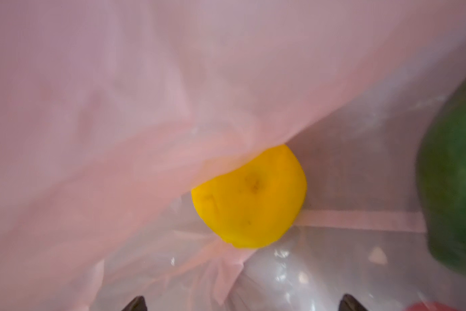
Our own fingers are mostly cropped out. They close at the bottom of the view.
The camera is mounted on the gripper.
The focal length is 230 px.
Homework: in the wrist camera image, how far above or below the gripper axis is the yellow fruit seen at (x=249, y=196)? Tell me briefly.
Jog 20 mm up.
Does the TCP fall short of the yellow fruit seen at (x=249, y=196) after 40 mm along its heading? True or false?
True
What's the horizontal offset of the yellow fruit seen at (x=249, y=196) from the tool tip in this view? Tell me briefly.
Something like 7 mm right.
